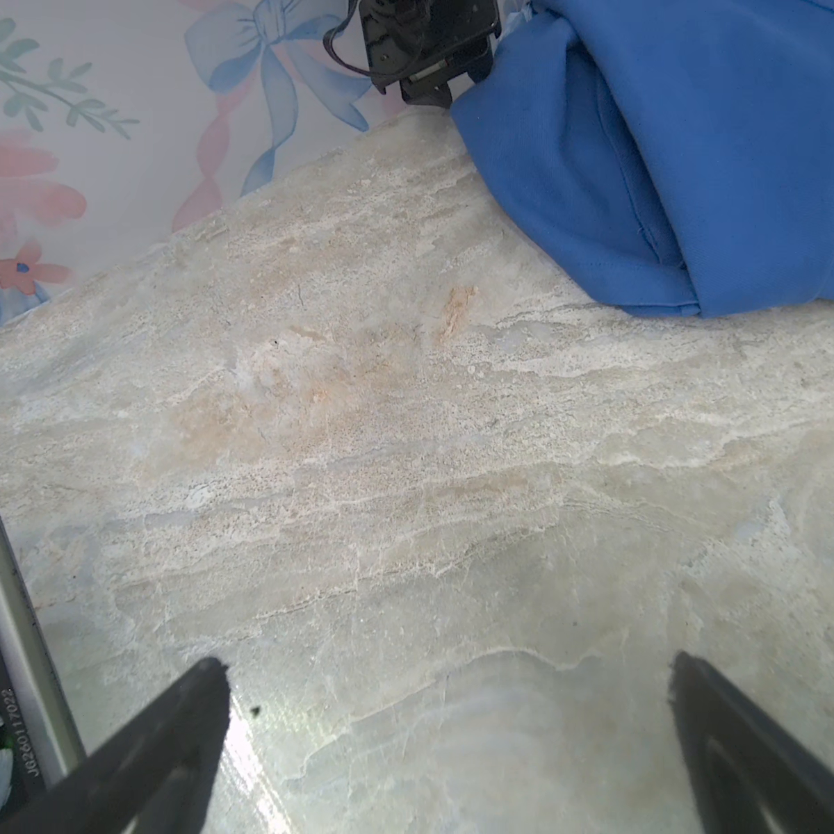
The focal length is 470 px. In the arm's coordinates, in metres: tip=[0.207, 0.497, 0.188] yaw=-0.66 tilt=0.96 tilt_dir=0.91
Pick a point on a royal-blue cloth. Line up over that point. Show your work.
Royal-blue cloth: pixel (725, 151)
Spot straight below the gripper: (448, 683)
Gap right in the image ≈ 0.174 m
Gap up in the image ≈ 0.272 m
Image right, in the arm's axes = (cos(yaw), sin(yaw)) = (cos(-0.66), sin(-0.66)) = (0.790, -0.613)
Image up, in the arm's axes = (-sin(yaw), cos(yaw)) = (0.613, 0.790)
Move = gap right × image right + gap up × image up = 0.174 × (0.790, -0.613) + 0.272 × (0.613, 0.790) = (0.304, 0.108) m
Target = tip + move = (0.207, 0.497) + (0.304, 0.108) = (0.511, 0.605) m
Distance to move = √(0.304² + 0.108²) = 0.323 m
Lined up before the move (within 0.02 m)? 0.323 ≥ 0.02, so no
